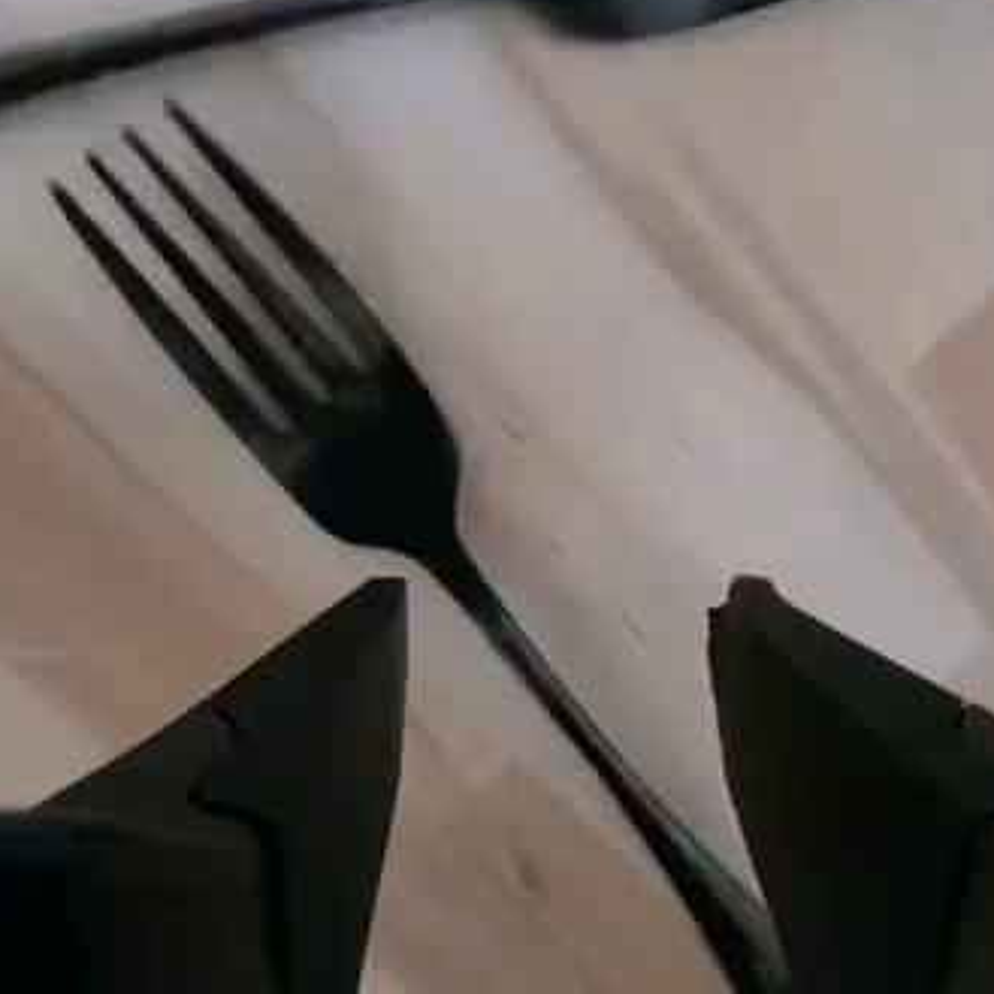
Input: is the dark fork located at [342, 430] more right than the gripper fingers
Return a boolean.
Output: False
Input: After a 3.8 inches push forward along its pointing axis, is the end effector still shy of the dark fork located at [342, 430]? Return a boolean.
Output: False
